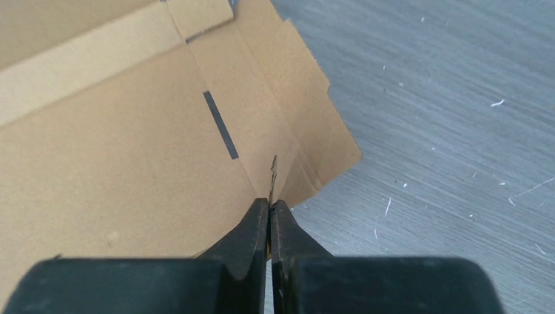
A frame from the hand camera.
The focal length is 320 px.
Prompt: depth of the surface at [155, 271]
Use inches.
Response: 1.3 inches.

Prompt: the surface at [24, 146] or the surface at [461, 221] nearer to camera
Response: The surface at [24, 146].

Prompt: Could you estimate how far the surface at [386, 4] is from the camera in inches?
Response: 11.6 inches.

Prompt: Is the surface at [145, 122] or the surface at [440, 149] the nearer one?
Response: The surface at [145, 122].

